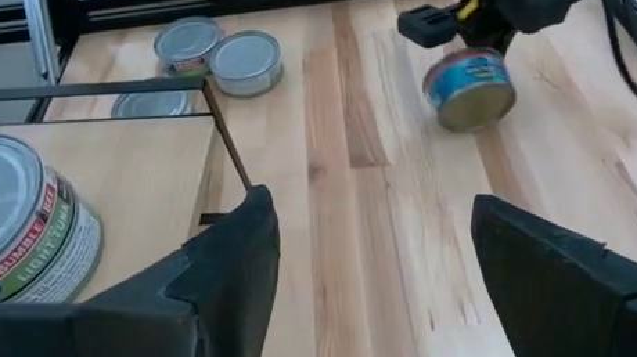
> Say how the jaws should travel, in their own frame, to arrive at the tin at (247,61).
left 4.7 inches, then down 1.9 inches, then forward 16.8 inches
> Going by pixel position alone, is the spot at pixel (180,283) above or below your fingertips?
below
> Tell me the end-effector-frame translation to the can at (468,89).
right 4.3 inches, then down 2.1 inches, then forward 12.3 inches
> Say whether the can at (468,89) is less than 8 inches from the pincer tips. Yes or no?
no
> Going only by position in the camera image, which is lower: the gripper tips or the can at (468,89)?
the gripper tips
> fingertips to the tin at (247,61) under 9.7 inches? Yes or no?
no
